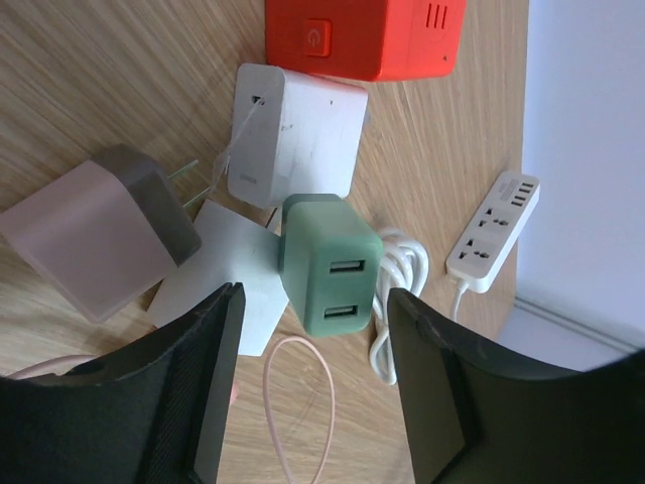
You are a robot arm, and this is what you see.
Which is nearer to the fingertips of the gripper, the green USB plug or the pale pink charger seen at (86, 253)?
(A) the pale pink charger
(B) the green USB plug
(B)
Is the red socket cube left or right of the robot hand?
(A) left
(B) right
(B)
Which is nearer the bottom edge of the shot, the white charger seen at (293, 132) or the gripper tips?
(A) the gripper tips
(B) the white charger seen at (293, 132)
(A)
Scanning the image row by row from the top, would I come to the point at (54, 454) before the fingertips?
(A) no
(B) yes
(A)
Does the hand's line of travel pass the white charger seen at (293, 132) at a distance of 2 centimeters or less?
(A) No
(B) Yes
(A)
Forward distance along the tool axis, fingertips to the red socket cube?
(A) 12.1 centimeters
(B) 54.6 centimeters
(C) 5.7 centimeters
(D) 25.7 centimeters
(C)
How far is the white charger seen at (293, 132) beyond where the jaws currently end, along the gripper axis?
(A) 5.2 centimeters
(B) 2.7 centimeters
(A)
